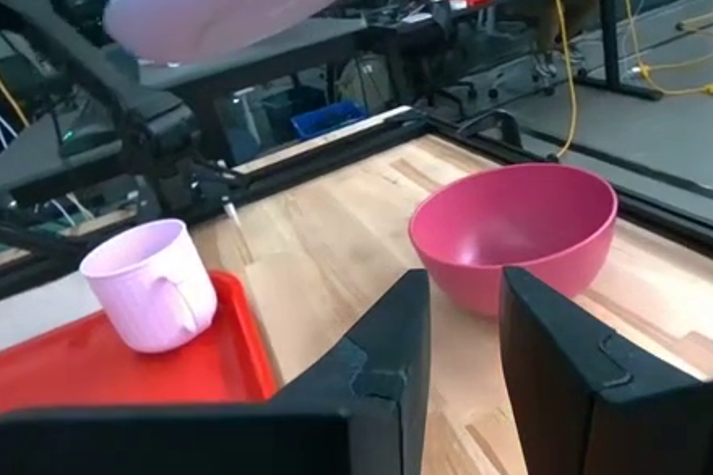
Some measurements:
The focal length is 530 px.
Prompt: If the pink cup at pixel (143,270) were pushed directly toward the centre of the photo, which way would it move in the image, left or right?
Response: right

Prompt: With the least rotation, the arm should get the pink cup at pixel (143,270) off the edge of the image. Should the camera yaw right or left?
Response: right

